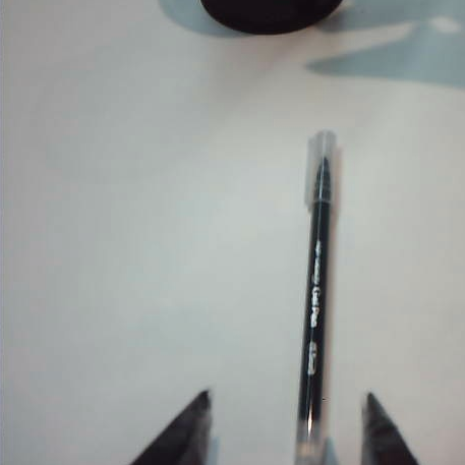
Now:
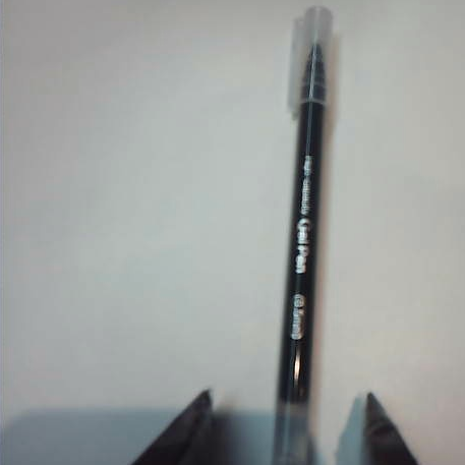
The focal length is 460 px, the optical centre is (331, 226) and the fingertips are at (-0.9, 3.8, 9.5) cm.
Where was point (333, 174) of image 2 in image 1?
[337, 254]
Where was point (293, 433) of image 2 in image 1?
[310, 443]
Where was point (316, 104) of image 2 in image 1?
[324, 203]
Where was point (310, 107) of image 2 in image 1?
[320, 205]
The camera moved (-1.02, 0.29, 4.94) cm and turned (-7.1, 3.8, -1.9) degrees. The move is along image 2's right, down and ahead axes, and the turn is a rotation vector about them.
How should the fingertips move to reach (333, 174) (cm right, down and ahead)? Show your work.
In image 1: (337, 254)
Lens distortion: small
Without the rotation = (337, 254) rotated by (7.1, -3.8, 1.9) degrees = (306, 197)
Parallax in x = 306 - 333 = -27 px
Pixels from centre = 306 - 331 = -25 px
Depth = (focal length × move right - pixels from centre × move ahead) / parallax = (460 × (-1.02) - (-25) × 4.94) / (-27) = (-469.2 - (-123.5)) / (-27) = -345.7 / (-27) = 12.8 cm
Right of the camera = (x - centre x) × depth / focal length = (333 - 331) × 12.8 / 460 = 0.1 cm
Down from the camera = (y - centre y) × depth / focal length = (174 - 226) × 12.8 / 460 = -1.4 cm
From the fingertips = (right, down, depth) - fingertips = (0.1, -1.4, 12.8) - (-0.9, 3.8, 9.5) = (1.0, -5.2, 3.3) cm
Would the fingertips close on that exact spot? no
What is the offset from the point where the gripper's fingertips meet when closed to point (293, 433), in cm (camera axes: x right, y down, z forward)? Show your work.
In image 1: (310, 443)
Lens distortion: small
Without the rotation = (310, 443) rotated by (7.1, -3.8, 1.9) degrees = (275, 377)
Parallax in y = 377 - 433 = -56 px
Pixels from centre = 377 - 226 = 151 px
Depth = (focal length × move down - pixels from centre × move ahead) / parallax = (460 × 0.29 - 151 × 4.94) / (-56) = (133.4 - 745.94) / (-56) = -612.54 / (-56) = 10.9 cm
Right of the camera = (x - centre x) × depth / focal length = (293 - 331) × 10.9 / 460 = -0.9 cm
Down from the camera = (y - centre y) × depth / focal length = (433 - 226) × 10.9 / 460 = 4.9 cm
From the fingertips = (right, down, depth) - fingertips = (-0.9, 4.9, 10.9) - (-0.9, 3.8, 9.5) = (0.0, 1.1, 1.4) cm
Would the fingertips close on that exact spot? maybe
